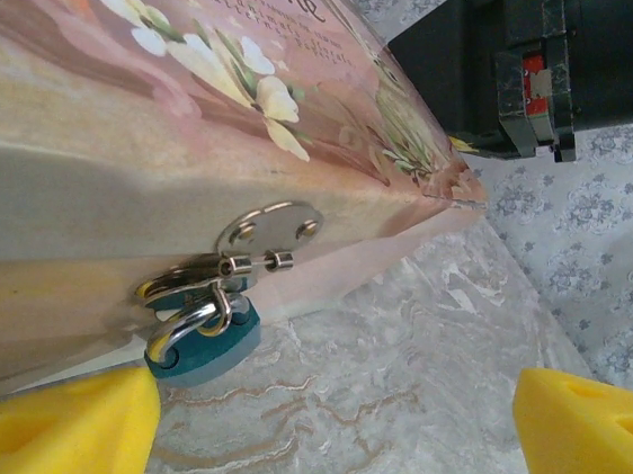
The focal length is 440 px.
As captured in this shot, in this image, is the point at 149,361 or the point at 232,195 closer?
the point at 232,195

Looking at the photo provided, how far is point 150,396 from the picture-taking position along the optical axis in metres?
0.093

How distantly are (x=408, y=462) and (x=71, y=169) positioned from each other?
0.610ft

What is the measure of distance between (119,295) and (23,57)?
4.3 cm

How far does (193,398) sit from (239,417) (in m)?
0.017

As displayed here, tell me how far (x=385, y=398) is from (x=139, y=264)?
159mm

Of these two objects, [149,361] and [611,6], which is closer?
[149,361]

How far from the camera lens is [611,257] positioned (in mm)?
519

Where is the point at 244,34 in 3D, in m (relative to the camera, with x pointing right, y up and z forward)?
(-0.014, 0.040, 0.085)

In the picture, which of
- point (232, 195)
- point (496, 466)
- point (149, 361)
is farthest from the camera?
point (496, 466)

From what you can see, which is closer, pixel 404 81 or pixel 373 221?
pixel 373 221

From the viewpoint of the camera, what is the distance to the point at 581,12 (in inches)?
5.96

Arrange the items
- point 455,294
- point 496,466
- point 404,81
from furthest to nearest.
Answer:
point 455,294, point 496,466, point 404,81

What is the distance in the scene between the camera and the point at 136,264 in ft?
0.220

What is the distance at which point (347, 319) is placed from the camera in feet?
0.692

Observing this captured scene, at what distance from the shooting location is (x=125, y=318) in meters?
0.086

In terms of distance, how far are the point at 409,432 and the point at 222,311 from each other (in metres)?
0.149

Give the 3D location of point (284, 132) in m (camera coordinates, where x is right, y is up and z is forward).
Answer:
(-0.005, 0.018, 0.074)

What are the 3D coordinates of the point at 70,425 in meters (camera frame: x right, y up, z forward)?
(-0.038, -0.029, 0.069)

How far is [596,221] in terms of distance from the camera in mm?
521

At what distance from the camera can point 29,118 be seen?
0.039m

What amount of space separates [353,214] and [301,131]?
0.020m

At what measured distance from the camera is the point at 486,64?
0.179 m
